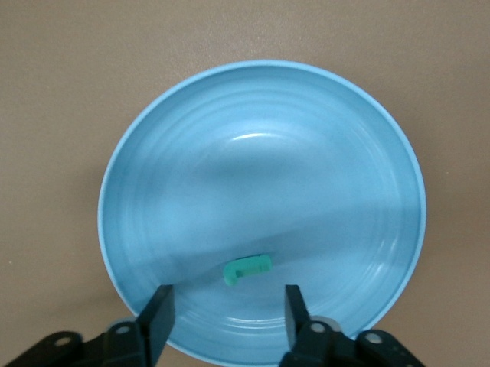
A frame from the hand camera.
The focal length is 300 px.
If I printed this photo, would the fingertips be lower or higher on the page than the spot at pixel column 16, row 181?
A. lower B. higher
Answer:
A.
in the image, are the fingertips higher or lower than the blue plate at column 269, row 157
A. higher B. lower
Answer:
B.
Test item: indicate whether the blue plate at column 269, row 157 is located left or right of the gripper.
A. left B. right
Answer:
B.
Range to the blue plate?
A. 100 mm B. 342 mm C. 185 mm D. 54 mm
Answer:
C.
